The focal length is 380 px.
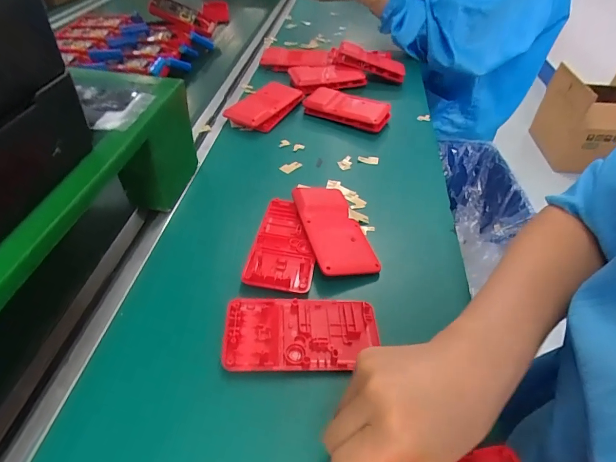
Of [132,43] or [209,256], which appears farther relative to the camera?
[132,43]

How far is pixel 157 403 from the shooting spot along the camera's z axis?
0.540 metres

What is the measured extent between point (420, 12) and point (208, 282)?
0.602m

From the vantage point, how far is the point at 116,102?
33.9cm

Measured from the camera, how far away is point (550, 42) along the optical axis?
75.6 cm

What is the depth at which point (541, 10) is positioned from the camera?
68.3 centimetres

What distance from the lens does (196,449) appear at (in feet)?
1.767

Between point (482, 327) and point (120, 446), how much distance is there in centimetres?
50.2

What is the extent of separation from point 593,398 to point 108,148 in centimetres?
36.5

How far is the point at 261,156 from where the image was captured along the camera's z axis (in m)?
0.494

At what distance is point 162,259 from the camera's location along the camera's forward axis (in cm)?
55.7

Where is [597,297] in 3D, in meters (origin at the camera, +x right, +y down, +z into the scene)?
(0.187, 0.043, 0.243)

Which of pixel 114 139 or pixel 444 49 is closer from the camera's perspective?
pixel 114 139

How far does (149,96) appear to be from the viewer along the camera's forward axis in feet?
1.156

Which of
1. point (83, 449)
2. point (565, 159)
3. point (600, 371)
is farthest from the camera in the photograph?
point (565, 159)

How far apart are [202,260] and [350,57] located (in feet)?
1.363

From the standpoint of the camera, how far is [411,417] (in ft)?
0.627

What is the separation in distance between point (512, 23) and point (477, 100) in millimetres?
161

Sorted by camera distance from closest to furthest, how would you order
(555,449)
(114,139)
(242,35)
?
(555,449) < (114,139) < (242,35)

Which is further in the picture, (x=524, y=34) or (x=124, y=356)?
(x=524, y=34)

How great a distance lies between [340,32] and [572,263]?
77.9 centimetres

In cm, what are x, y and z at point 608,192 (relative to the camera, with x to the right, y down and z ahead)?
(21.9, -2.8, 27.4)

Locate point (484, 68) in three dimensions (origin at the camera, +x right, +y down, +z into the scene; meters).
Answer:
(0.349, -0.320, 0.743)
